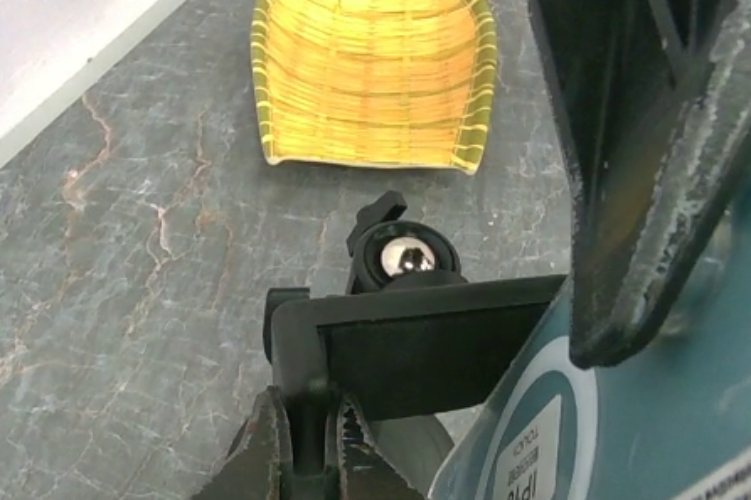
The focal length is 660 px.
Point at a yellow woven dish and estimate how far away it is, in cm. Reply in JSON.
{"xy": [372, 64], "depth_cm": 47.4}
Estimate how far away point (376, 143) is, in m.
0.41
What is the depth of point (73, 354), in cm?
34.4
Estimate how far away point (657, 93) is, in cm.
8.4
